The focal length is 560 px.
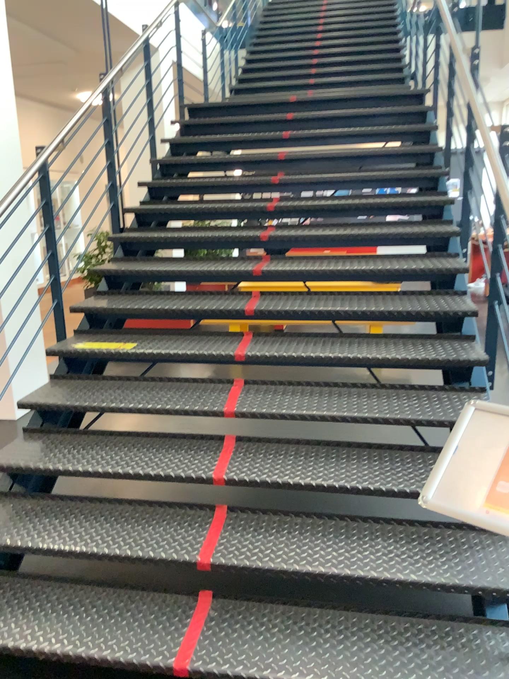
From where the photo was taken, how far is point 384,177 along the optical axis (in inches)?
155

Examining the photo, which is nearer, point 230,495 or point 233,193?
point 230,495

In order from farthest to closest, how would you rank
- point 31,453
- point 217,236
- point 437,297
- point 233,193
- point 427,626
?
point 233,193 → point 217,236 → point 437,297 → point 31,453 → point 427,626

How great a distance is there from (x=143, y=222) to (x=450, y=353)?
7.15 feet

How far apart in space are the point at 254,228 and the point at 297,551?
6.94 ft

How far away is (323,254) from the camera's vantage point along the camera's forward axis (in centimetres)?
319

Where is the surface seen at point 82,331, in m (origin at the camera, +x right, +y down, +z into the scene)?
(-0.98, 0.00, 3.22)

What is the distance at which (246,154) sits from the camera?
435cm

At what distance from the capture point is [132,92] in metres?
4.11

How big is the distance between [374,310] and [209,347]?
2.82ft

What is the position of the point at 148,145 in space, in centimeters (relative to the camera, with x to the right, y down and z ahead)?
(-80, -142, 429)

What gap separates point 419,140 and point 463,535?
116 inches

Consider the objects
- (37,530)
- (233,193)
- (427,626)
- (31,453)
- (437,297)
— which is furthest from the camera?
(233,193)

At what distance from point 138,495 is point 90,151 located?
2.18 metres

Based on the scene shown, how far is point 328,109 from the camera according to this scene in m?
4.48

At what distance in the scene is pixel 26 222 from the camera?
13.3 feet

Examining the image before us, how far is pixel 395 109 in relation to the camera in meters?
4.28

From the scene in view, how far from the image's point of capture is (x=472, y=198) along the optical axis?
131 inches

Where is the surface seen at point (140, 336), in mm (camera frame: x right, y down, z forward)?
(-612, 26, 3053)

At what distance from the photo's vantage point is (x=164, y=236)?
3537mm

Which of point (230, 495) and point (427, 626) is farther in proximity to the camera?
point (230, 495)

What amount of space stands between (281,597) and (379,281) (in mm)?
1603
